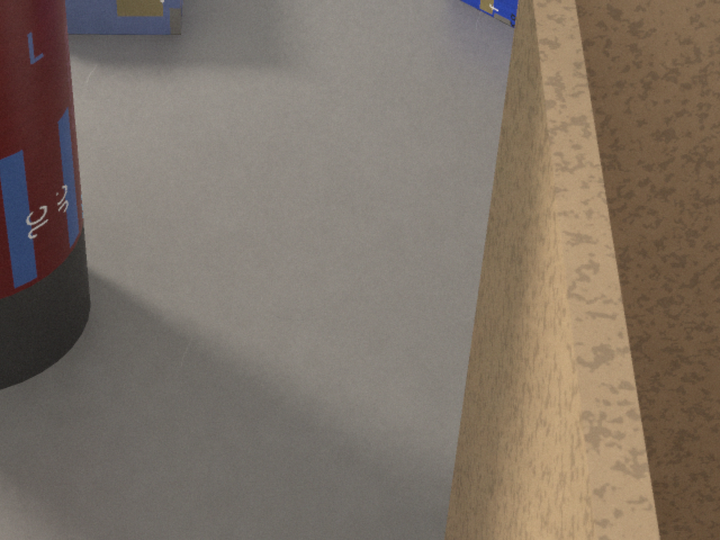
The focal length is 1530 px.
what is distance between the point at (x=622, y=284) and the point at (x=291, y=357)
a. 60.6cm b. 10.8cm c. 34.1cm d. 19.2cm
d.
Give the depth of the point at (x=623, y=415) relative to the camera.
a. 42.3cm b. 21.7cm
b.
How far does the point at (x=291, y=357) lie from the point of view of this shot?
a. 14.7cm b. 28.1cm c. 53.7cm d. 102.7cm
c.
